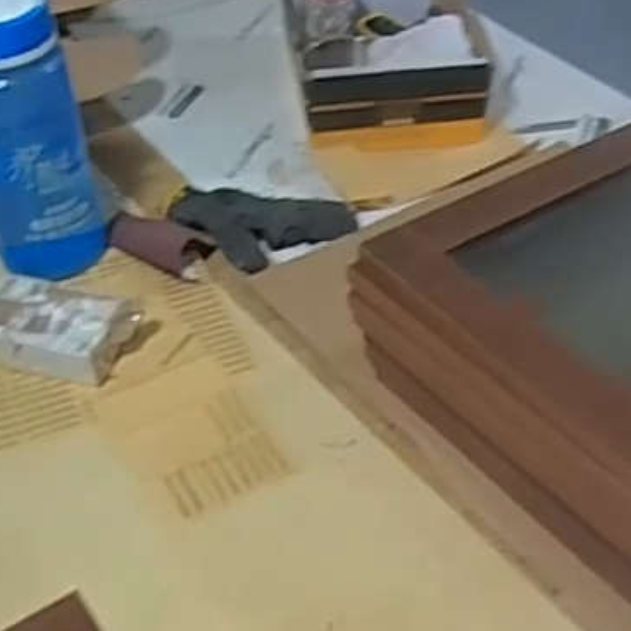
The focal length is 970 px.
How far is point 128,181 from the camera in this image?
104.0 centimetres

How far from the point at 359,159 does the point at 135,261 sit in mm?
280

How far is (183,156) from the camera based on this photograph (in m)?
1.10

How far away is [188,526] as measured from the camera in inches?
27.75

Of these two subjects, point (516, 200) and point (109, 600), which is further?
point (516, 200)

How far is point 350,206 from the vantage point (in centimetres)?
102.0

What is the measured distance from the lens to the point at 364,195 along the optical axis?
102.7 cm

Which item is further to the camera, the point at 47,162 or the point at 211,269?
the point at 211,269

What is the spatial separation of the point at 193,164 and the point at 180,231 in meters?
0.15

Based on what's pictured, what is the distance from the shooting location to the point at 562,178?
80.5 cm

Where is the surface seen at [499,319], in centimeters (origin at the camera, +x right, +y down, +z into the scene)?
(13.4, 0.3, 70.2)

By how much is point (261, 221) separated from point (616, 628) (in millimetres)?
522

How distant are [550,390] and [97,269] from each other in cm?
46.6

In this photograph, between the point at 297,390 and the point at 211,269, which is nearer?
the point at 297,390

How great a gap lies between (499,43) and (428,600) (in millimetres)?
852

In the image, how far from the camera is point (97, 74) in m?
1.15

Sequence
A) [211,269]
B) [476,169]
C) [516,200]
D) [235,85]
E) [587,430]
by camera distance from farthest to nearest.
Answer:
[235,85] → [476,169] → [211,269] → [516,200] → [587,430]

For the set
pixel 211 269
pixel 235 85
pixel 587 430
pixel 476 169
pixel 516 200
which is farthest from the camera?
pixel 235 85

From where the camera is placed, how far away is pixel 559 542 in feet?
2.28

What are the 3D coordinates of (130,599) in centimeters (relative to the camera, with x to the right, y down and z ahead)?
(-12.7, 19.5, 66.9)

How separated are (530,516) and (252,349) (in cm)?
27.8

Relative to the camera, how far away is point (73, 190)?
86.5cm

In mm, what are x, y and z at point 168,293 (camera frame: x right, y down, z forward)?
(-135, -20, 892)
